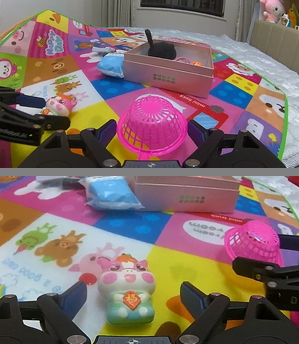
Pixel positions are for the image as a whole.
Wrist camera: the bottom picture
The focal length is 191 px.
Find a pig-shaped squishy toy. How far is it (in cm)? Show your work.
Position in the image: (128, 294)
Edges: (98, 290), (155, 288)
Size in pixels = sqrt((155 - 98)^2 + (290 - 288)^2) = 57 px
Real size ≈ 4.6 cm
Distance = focal length * real size / size in pixels = 191 * 4.6 / 57 = 15.4 cm
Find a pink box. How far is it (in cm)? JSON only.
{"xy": [183, 195], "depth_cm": 30.7}
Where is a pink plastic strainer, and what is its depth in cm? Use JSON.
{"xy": [254, 243], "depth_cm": 16.7}
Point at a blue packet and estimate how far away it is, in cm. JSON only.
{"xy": [109, 192], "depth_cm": 28.2}
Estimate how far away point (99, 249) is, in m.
0.228
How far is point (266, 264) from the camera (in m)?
0.134
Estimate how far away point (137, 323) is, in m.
0.135
